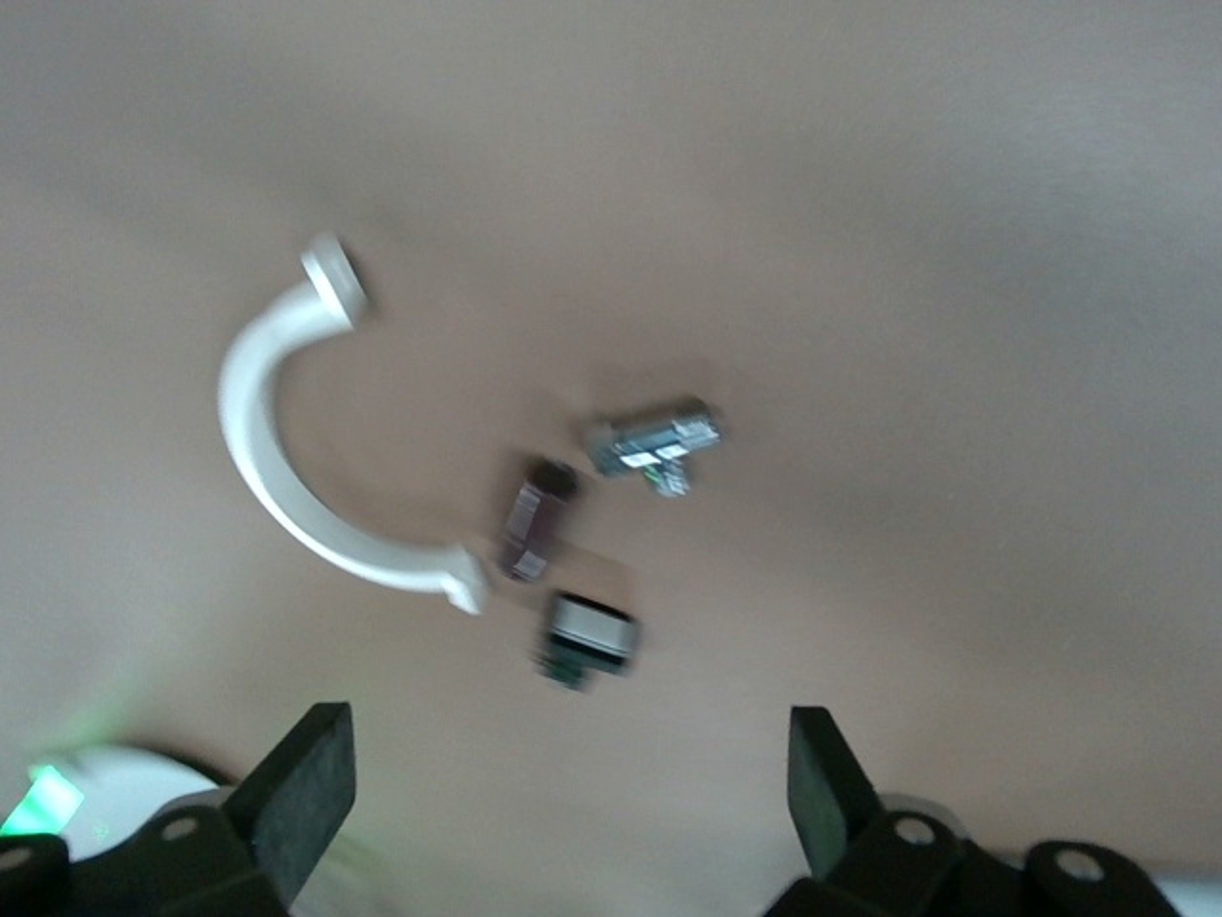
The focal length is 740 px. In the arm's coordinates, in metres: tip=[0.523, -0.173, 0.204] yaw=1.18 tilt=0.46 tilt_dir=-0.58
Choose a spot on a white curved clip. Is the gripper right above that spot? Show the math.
White curved clip: at (264, 467)
Going straight down, the gripper lands at: (632, 372)
Offset right in the image ≈ -0.186 m
Offset up in the image ≈ -0.050 m
Image right, in the arm's axes = (cos(yaw), sin(yaw)) = (cos(1.18), sin(1.18)) = (0.381, 0.925)
Image up, in the arm's axes = (-sin(yaw), cos(yaw)) = (-0.925, 0.381)
Move = offset right × image right + offset up × image up = -0.186 × (0.381, 0.925) + (-0.050) × (-0.925, 0.381) = (-0.025, -0.191) m
Target = tip + move = (0.523, -0.173) + (-0.025, -0.191) = (0.498, -0.364) m
Length of the move = √((-0.025)² + (-0.191)²) = 0.193 m
Lined up (within 0.02 m)? 0.193 ≥ 0.02, so no
